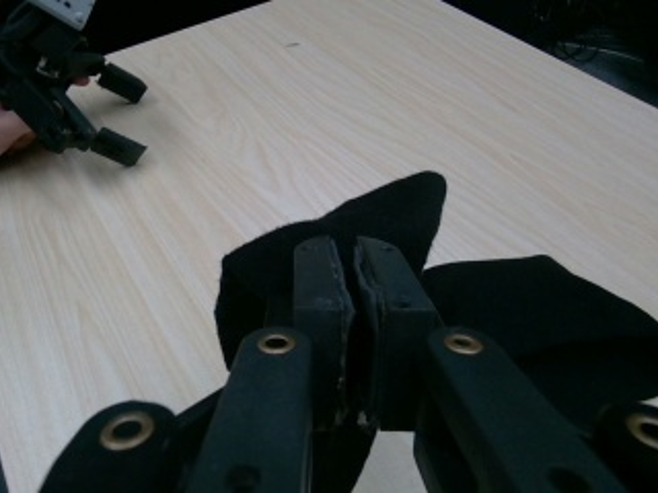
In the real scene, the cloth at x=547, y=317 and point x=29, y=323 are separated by 34 cm, point to point.
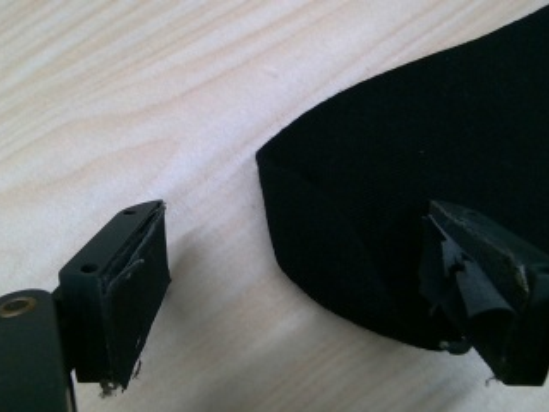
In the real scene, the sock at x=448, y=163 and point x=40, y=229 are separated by 12 cm, point to point.
